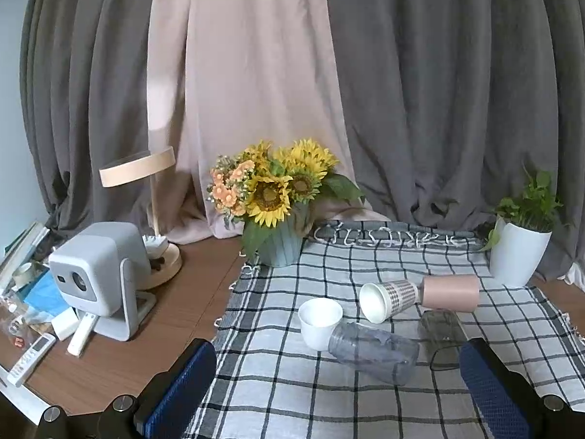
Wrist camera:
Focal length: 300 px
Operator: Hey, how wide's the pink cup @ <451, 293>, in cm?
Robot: 6.7 centimetres
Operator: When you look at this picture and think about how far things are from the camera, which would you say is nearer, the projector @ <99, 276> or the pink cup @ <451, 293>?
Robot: The projector
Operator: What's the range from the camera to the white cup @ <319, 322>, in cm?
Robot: 46.4 centimetres
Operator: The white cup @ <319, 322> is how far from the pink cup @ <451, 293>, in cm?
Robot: 24.6 centimetres
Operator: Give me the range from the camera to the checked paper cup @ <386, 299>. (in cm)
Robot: 48.6 centimetres
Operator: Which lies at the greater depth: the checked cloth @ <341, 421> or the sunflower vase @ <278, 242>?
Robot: The sunflower vase
